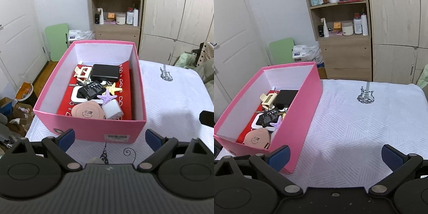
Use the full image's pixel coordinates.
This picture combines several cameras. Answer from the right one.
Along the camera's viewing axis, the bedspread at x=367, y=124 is 12.9 inches out.
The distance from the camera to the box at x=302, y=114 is 12.7 inches.
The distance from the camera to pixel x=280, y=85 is 19.9 inches.
